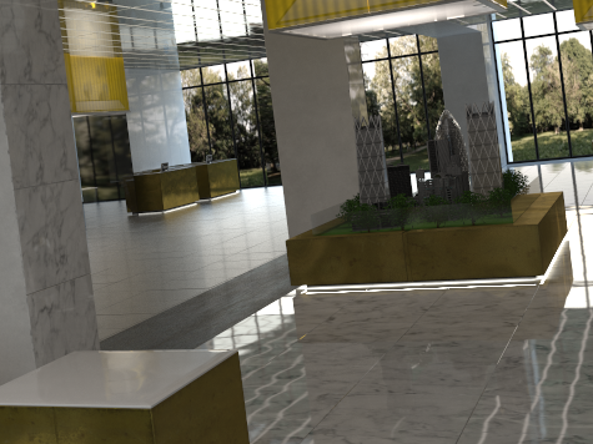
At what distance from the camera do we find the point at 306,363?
12.4 metres

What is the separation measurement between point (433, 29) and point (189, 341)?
26.9 metres

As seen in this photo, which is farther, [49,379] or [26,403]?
[49,379]

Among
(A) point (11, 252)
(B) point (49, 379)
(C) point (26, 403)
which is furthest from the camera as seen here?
(A) point (11, 252)

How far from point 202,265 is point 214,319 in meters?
6.78

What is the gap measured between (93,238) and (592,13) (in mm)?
14325

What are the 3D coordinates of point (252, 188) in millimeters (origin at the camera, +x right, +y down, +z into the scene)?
(-2027, -1497, 49686)

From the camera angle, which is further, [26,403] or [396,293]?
[396,293]

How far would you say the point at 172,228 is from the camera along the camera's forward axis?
106 ft

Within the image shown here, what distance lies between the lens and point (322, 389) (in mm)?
11164

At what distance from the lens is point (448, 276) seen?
17.1m

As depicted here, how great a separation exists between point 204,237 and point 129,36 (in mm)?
7272

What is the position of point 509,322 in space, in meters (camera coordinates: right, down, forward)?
(2.41, 1.18, 13.96)

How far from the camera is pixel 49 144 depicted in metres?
10.4

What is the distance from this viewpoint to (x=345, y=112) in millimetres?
22887

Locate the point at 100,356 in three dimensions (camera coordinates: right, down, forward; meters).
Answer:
(-1.40, 0.98, 7.69)

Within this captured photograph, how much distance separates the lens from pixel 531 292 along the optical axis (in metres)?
16.0

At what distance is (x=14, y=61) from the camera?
9.88 meters

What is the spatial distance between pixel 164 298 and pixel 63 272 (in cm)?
770

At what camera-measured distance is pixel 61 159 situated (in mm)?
10658

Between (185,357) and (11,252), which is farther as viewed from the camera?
(11,252)

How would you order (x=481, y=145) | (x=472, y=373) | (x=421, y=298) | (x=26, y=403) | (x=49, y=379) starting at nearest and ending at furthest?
(x=26, y=403) → (x=49, y=379) → (x=472, y=373) → (x=421, y=298) → (x=481, y=145)

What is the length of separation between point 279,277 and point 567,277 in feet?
15.8
